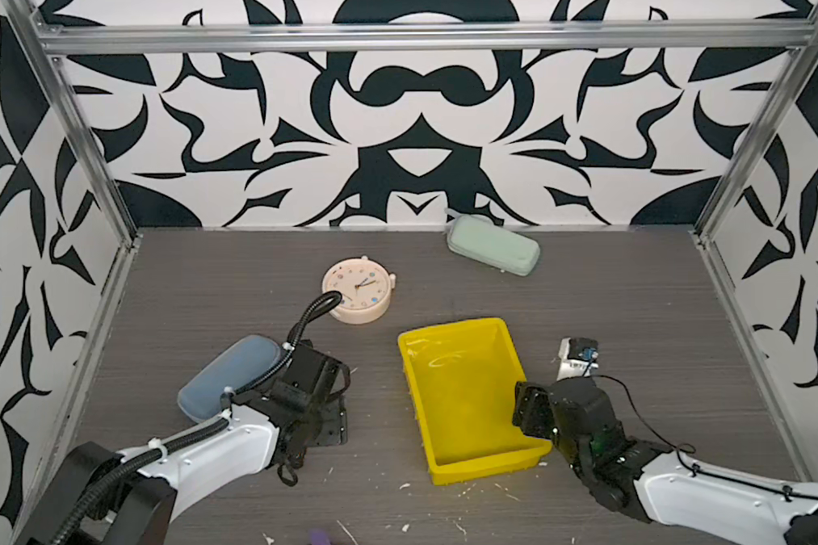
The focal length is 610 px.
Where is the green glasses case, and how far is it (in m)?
(513, 253), 1.168 m
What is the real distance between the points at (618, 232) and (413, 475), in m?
0.680
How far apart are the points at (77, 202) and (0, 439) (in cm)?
44.5
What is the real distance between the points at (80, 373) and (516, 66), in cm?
92.5
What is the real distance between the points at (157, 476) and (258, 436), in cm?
14.6
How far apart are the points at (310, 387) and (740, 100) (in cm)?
88.8
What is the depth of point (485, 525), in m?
0.872
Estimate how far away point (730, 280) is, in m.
1.214
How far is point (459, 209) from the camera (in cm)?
125.0
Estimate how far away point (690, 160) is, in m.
1.151
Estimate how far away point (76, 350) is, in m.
1.110
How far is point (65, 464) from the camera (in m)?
0.473
